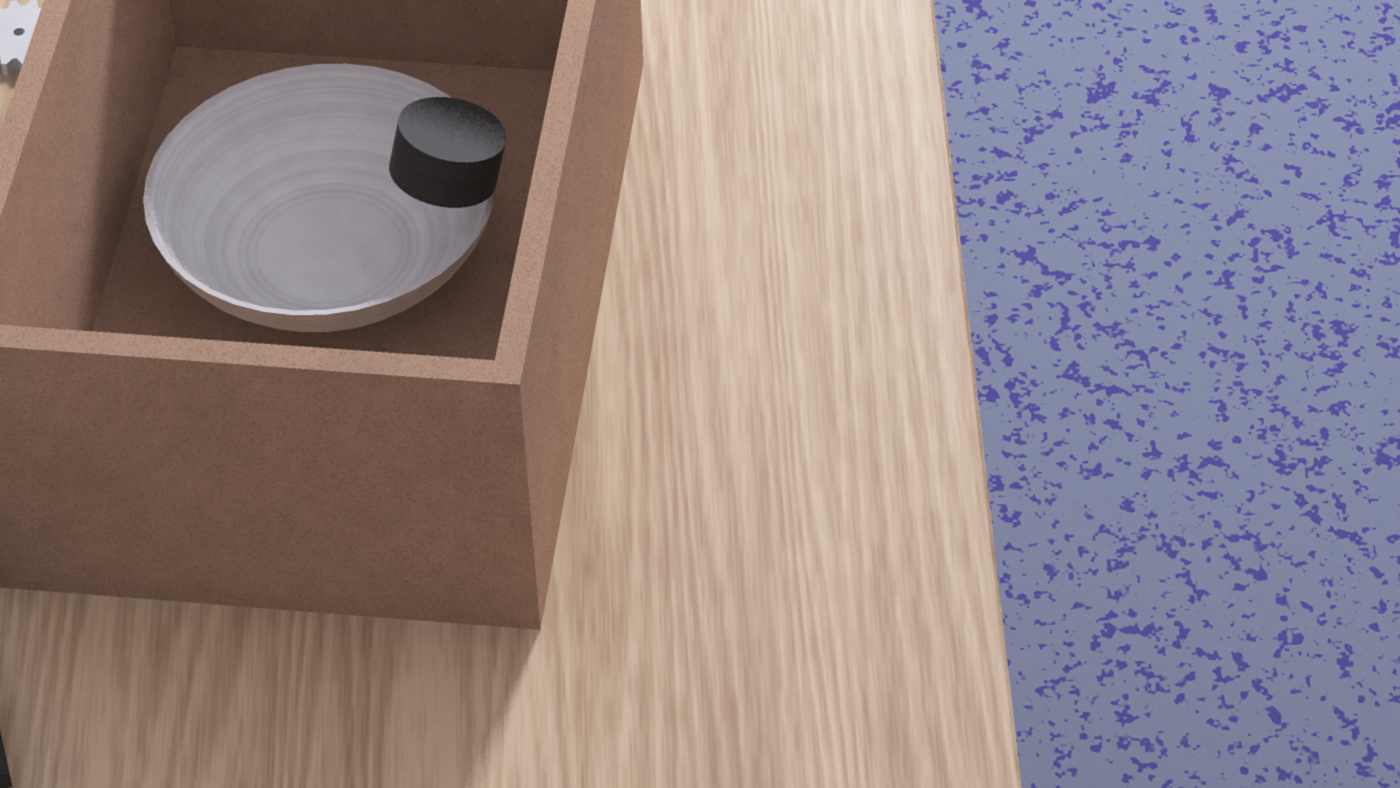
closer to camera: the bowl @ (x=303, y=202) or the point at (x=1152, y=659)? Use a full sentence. Depth-wise, of the bowl @ (x=303, y=202) and the point at (x=1152, y=659), the nearer is the bowl @ (x=303, y=202).
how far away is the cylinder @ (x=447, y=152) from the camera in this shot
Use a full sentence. The photo places the cylinder @ (x=447, y=152) at a depth of 1.90 meters.
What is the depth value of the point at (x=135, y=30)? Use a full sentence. The point at (x=135, y=30) sits 1.99 meters from the camera.
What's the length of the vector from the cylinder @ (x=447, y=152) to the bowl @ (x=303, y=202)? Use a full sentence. A string stretched from the cylinder @ (x=447, y=152) to the bowl @ (x=303, y=202) would measure 0.13 meters.
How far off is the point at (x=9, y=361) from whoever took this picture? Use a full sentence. The depth of the point at (x=9, y=361) is 1.72 meters.
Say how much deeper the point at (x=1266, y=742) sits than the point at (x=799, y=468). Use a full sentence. The point at (x=1266, y=742) sits deeper in the scene than the point at (x=799, y=468), by 0.75 meters.
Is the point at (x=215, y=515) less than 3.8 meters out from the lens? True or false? True.
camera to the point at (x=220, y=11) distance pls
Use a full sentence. From where the picture was taken, the point at (x=220, y=11) is about 2.06 meters away.
